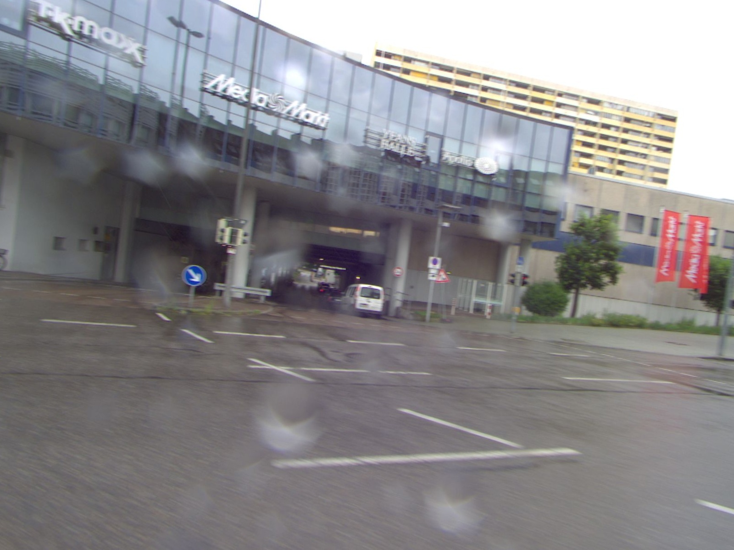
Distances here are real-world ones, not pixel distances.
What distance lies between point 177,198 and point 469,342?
25.9 m

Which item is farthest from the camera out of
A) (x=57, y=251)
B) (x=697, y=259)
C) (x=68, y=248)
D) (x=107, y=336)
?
(x=697, y=259)

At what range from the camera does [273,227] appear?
33651 millimetres

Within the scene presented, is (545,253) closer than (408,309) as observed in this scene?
No

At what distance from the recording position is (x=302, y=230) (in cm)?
3391

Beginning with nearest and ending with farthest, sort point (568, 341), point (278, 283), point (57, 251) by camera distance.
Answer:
point (568, 341), point (57, 251), point (278, 283)

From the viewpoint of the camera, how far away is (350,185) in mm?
24458

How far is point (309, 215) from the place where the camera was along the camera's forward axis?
111ft

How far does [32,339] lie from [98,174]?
24.3 m

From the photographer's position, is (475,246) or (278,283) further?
(278,283)

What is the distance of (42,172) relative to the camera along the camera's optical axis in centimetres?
2244

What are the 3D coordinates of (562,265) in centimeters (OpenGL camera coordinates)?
(1362, 66, -3083)

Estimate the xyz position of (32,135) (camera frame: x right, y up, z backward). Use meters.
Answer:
(-13.34, 5.37, -19.03)

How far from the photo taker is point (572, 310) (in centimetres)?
3139

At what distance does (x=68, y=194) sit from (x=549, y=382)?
24111 millimetres

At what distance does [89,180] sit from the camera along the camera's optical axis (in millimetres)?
26814

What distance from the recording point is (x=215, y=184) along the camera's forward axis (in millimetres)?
25296

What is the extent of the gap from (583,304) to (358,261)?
2076 centimetres

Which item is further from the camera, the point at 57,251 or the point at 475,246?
the point at 475,246

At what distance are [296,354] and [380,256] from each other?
28.5 metres

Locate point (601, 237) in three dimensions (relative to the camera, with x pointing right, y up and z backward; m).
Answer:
(15.52, 2.40, -29.22)

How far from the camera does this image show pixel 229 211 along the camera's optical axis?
109 feet

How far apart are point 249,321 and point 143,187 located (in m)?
23.6
